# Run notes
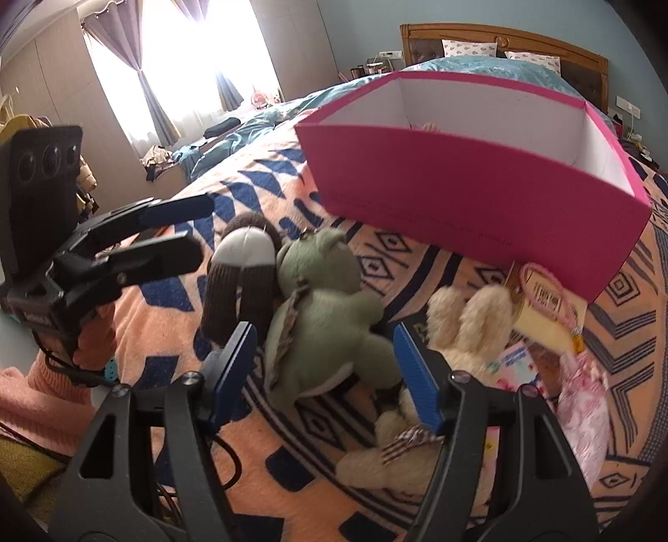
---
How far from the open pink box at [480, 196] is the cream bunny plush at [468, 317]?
8.6cm
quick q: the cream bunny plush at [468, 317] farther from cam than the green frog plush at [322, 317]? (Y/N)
N
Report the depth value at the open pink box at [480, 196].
14.3cm
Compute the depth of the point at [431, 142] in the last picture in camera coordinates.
13.9cm
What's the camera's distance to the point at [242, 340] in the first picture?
9.8cm
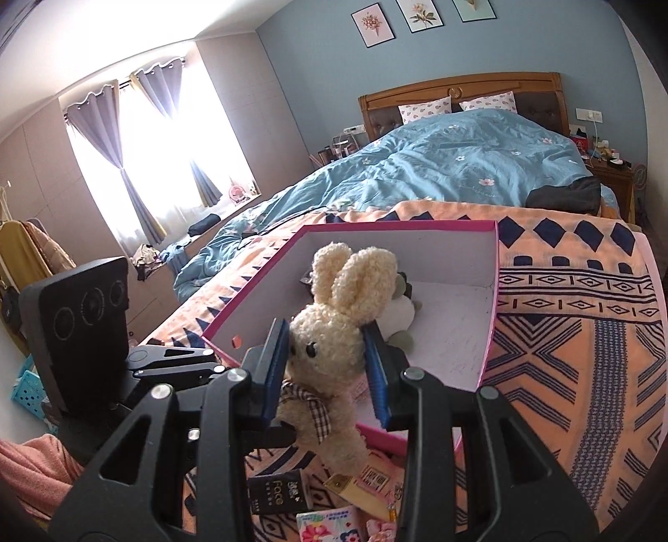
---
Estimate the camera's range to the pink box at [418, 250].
32.2cm
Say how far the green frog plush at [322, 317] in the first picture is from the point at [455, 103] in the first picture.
35.2cm
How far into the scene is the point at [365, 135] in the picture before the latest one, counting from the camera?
16.9cm
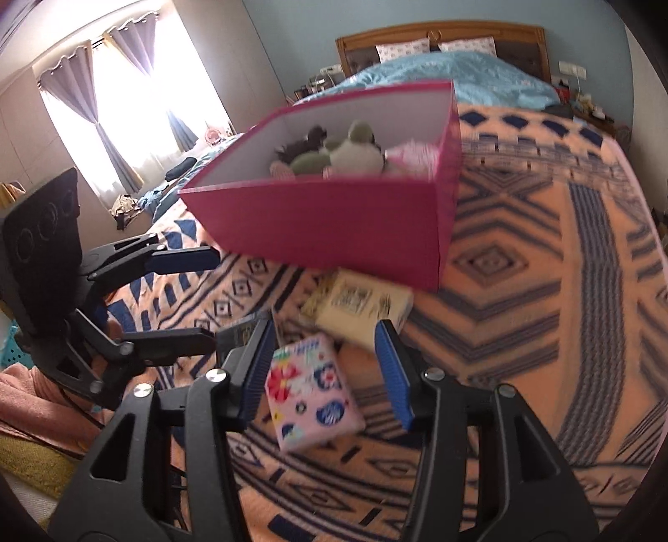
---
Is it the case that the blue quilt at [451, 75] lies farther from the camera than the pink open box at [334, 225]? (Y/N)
Y
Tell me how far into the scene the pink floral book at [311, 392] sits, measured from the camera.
14.8cm
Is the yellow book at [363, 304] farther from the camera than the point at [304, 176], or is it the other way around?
The point at [304, 176]
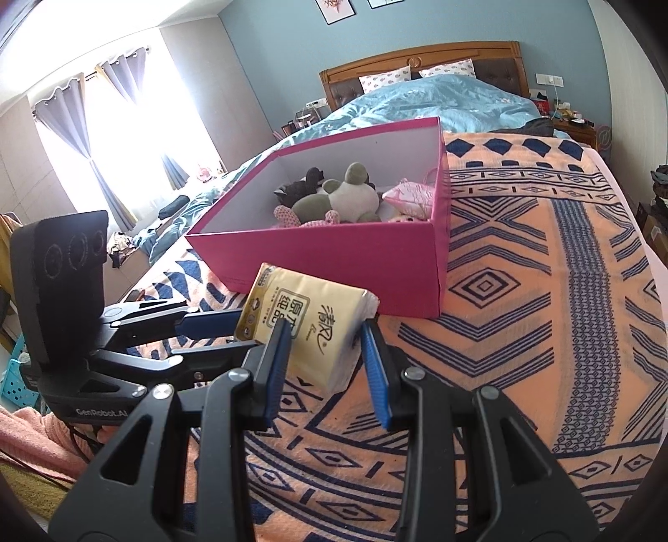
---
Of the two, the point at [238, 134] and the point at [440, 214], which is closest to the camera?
The point at [440, 214]
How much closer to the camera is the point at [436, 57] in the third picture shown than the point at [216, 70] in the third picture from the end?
76.3cm
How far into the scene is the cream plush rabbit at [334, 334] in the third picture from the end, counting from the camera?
10.6cm
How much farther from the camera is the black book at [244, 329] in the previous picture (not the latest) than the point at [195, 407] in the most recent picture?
14.7cm
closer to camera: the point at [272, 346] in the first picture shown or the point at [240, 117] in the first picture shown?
The point at [272, 346] in the first picture shown
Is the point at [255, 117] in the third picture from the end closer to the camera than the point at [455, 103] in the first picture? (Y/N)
N
